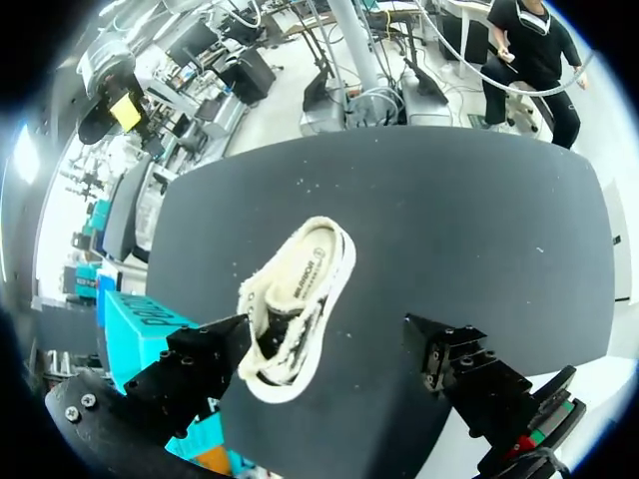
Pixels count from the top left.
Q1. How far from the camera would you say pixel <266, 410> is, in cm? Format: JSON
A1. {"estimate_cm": 26.2}

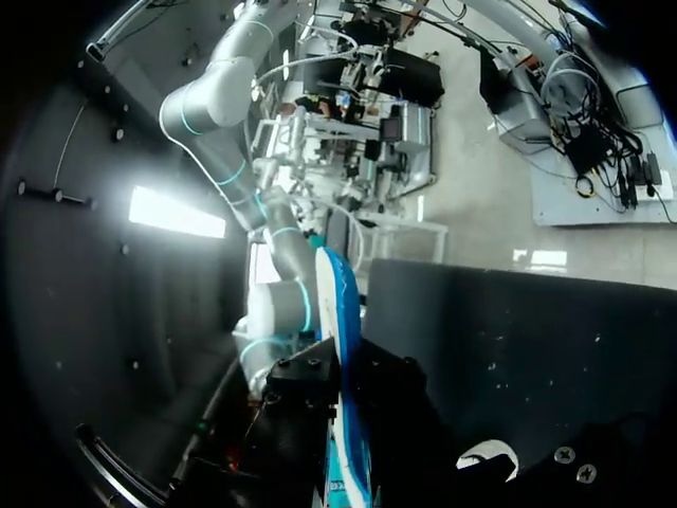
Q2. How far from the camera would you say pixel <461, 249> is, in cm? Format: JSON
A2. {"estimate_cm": 129.7}

